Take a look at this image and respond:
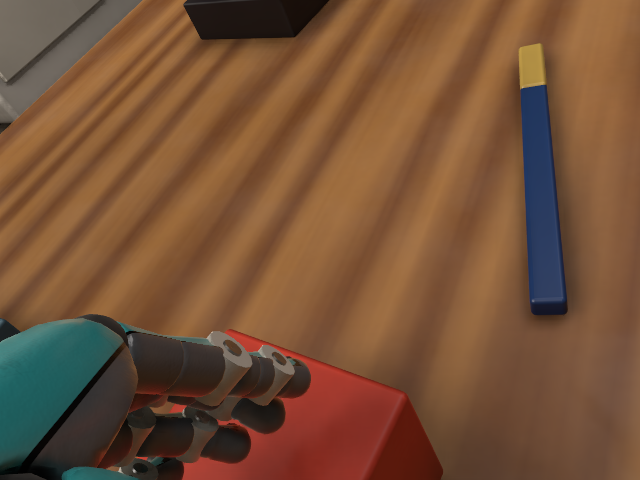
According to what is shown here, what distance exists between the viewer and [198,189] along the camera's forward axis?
0.350 metres

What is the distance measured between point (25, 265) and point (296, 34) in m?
0.261

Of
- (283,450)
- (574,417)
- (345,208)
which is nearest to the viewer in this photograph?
(283,450)

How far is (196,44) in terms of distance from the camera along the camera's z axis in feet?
1.664

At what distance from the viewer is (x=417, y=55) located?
369 millimetres

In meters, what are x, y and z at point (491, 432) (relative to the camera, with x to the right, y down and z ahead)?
(0.058, 0.065, 0.191)

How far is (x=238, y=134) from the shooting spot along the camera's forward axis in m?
0.378

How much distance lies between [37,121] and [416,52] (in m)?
0.349

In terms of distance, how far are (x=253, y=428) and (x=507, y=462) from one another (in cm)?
9.5

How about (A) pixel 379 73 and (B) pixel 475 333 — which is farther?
(A) pixel 379 73

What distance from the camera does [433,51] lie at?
1.198 ft

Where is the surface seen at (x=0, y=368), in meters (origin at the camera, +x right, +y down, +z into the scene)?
(-0.036, 0.014, 0.064)

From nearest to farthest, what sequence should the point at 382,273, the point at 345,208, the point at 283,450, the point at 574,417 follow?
1. the point at 283,450
2. the point at 574,417
3. the point at 382,273
4. the point at 345,208

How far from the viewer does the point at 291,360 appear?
0.134 m

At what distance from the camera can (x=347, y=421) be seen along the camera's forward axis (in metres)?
0.151

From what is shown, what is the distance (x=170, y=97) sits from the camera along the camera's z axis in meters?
0.452

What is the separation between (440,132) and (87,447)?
0.274 metres

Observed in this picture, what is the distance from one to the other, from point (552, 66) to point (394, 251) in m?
0.148

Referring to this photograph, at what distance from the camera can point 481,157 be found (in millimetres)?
283

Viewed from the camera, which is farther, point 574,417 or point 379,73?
point 379,73

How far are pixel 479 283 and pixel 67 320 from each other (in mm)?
183

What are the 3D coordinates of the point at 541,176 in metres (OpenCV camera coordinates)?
(0.097, -0.028, 0.248)

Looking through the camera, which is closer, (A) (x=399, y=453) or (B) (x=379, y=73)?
(A) (x=399, y=453)
